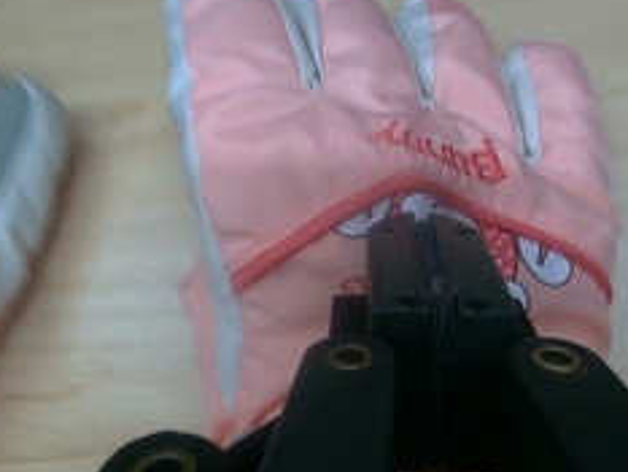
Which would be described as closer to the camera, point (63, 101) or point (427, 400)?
point (427, 400)

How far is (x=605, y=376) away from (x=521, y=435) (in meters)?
0.012

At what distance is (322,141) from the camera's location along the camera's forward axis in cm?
11.0

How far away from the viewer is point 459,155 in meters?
0.115

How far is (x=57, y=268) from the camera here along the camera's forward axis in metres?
0.175

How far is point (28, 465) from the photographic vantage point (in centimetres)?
14.9

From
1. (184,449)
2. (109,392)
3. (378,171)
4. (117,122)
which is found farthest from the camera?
(117,122)

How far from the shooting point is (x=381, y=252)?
91 millimetres

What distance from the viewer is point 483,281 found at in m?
0.082

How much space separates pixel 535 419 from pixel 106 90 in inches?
7.32

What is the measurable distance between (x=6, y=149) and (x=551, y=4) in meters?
0.175

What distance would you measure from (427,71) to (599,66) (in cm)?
7.5

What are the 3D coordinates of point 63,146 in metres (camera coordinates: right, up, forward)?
(-0.073, 0.026, 0.178)

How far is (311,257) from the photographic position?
10.6cm

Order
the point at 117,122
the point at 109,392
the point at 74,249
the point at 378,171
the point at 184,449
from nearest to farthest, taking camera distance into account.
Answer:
the point at 184,449 < the point at 378,171 < the point at 109,392 < the point at 74,249 < the point at 117,122

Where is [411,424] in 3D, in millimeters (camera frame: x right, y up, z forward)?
(13, -26, 79)

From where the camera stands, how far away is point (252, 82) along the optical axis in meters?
0.122

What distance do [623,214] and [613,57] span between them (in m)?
0.057

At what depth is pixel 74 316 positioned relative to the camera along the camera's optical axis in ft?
0.545

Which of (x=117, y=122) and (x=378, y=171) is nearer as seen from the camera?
(x=378, y=171)

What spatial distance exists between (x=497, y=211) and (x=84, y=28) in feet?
0.588

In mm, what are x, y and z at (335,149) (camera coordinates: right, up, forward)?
(4, 16, 109)

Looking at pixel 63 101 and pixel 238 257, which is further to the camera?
pixel 63 101
